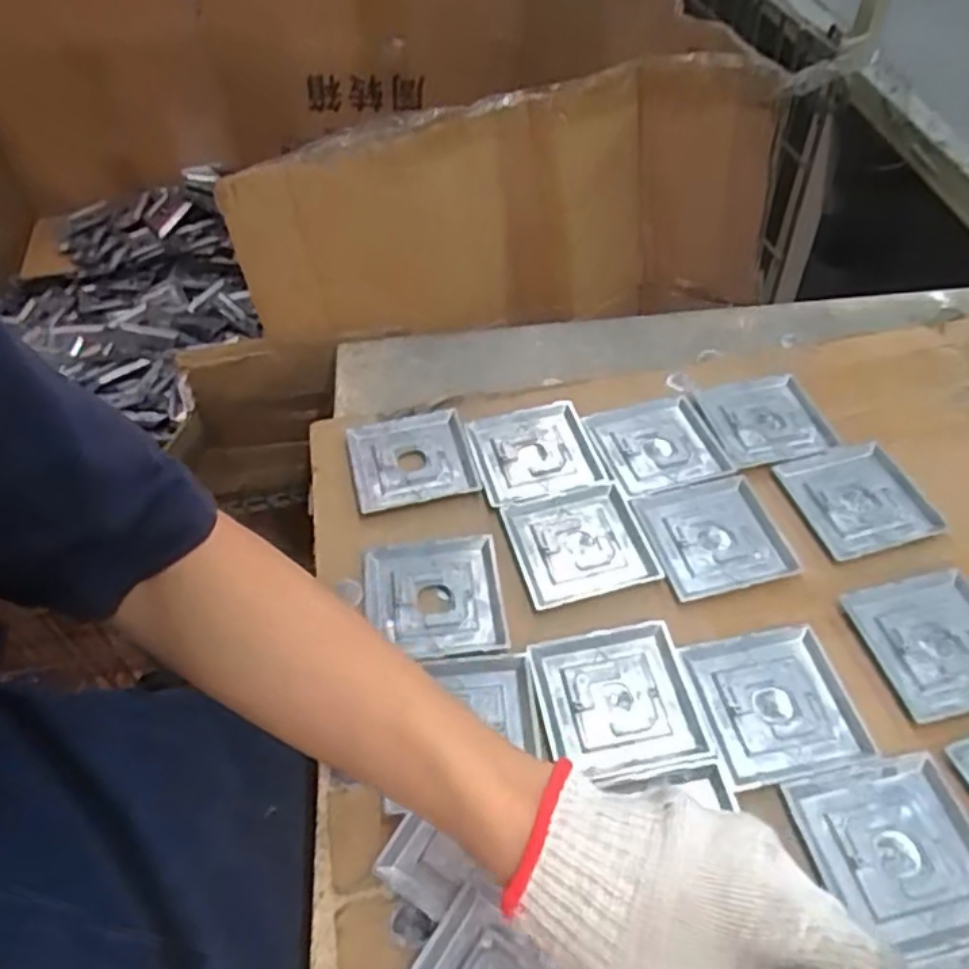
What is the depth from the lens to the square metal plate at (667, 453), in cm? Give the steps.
Edge pixels: (584, 420), (732, 471)
Real span across the view: about 12.4 cm
Span in the image = sqrt((732 - 584)^2 + (471 - 420)^2) = 157 px
Focal length: about 770 px
Distance = focal length * real span / span in the image = 770 * 12.4 / 157 = 60.8 cm
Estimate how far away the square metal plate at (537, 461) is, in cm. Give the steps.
Edge pixels: (480, 475), (592, 444)
Real span across the view: about 9.2 cm
Span in the image = sqrt((592 - 480)^2 + (475 - 444)^2) = 116 px
Distance = focal length * real span / span in the image = 770 * 9.2 / 116 = 61.1 cm
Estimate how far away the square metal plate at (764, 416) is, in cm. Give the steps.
Edge pixels: (692, 395), (836, 444)
Real span across the view: about 12.3 cm
Span in the image = sqrt((836 - 692)^2 + (444 - 395)^2) = 152 px
Distance = focal length * real span / span in the image = 770 * 12.3 / 152 = 62.3 cm
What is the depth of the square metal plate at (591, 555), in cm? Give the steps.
Edge pixels: (516, 561), (639, 527)
Real span across the view: about 9.1 cm
Span in the image = sqrt((639 - 516)^2 + (561 - 527)^2) = 128 px
Distance = focal length * real span / span in the image = 770 * 9.1 / 128 = 54.7 cm
